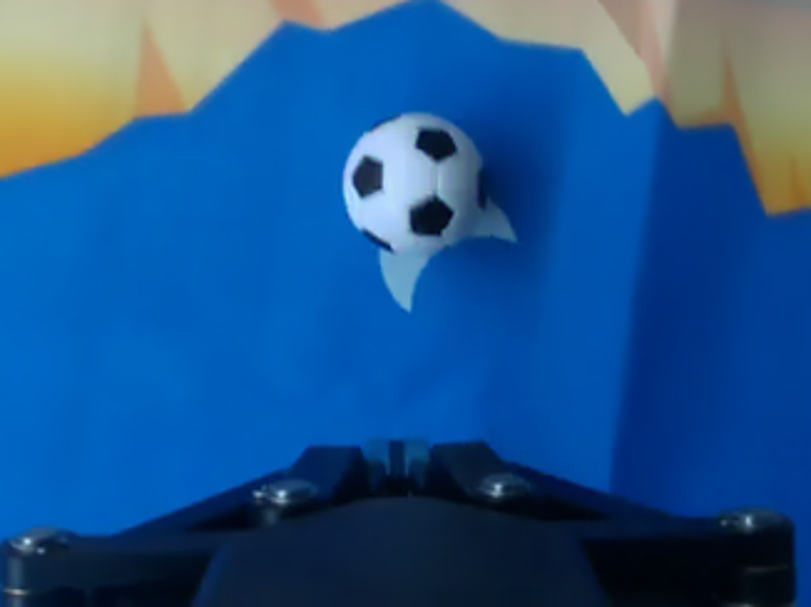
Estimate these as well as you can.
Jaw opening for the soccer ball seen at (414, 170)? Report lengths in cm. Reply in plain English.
The soccer ball seen at (414, 170) measures 3.3 centimeters across.
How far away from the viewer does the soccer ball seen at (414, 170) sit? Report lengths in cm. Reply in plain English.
Relative to the camera, the soccer ball seen at (414, 170) sits at a depth of 26.1 centimeters.
